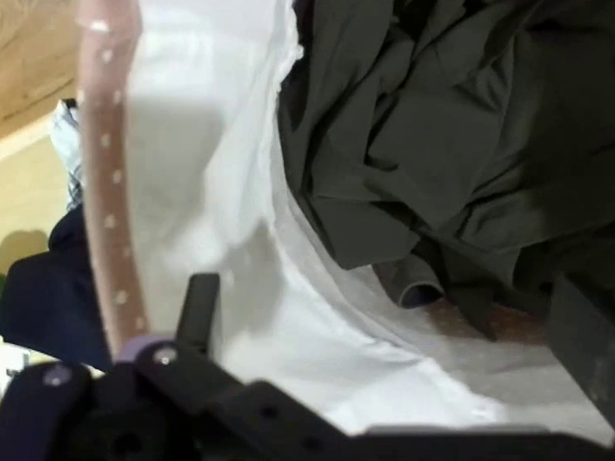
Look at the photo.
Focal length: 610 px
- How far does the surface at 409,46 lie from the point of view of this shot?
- 44.4 cm.
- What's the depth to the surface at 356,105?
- 41.5 cm.
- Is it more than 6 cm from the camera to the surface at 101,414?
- Yes.
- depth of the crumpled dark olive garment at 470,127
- 42.4 cm.
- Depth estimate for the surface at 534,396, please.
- 39.1 cm.
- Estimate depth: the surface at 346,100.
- 41.5 cm.
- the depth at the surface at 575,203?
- 41.6 cm.
